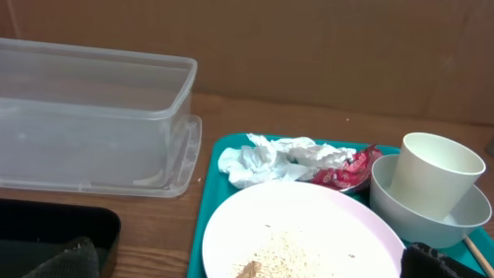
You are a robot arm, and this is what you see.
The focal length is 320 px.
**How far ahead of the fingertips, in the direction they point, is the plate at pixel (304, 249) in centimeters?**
15.6

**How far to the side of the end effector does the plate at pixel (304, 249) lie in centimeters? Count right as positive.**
5.1

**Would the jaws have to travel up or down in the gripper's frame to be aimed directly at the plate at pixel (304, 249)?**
down

